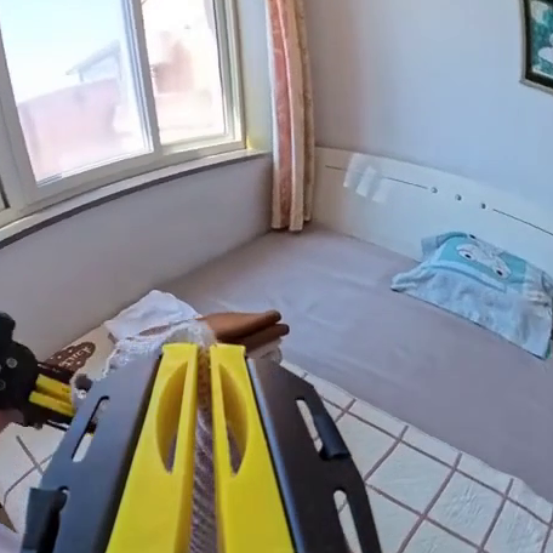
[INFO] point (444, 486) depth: 77 cm
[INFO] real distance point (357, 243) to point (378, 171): 53 cm
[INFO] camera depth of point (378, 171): 237 cm
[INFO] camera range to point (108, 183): 163 cm
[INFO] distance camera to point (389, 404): 113 cm
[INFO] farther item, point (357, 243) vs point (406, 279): Point (357, 243)
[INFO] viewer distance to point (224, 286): 184 cm
